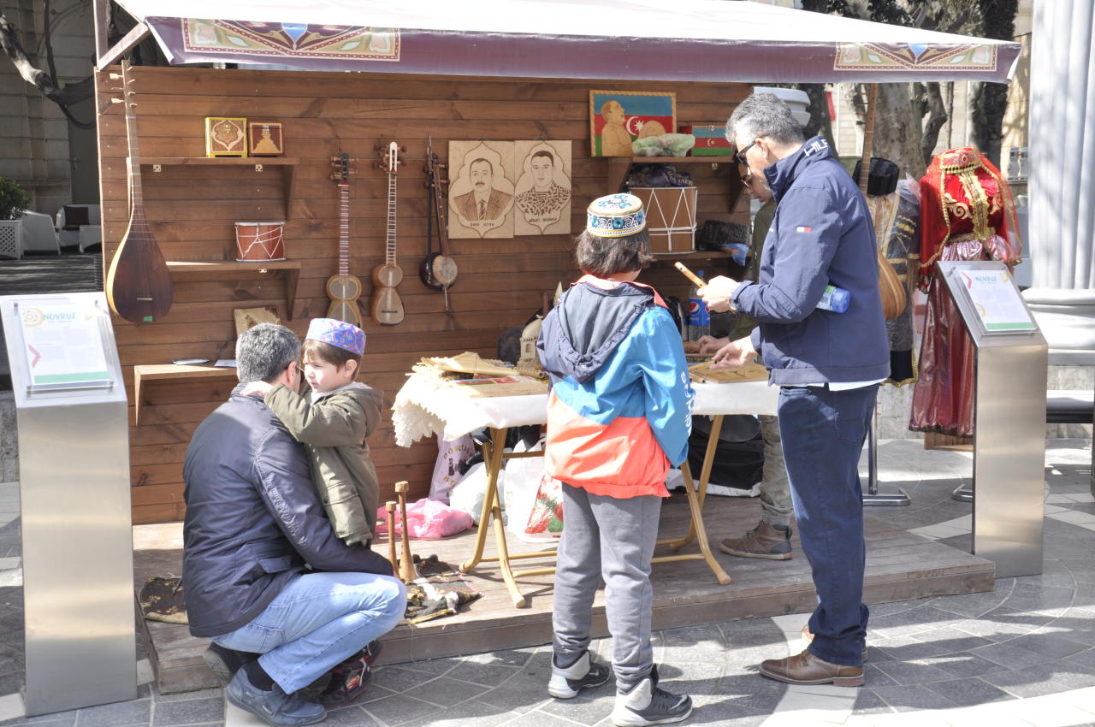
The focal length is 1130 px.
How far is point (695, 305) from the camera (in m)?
5.961
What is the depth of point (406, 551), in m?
4.359
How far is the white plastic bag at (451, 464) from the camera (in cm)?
571.1
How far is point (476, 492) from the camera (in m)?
5.398
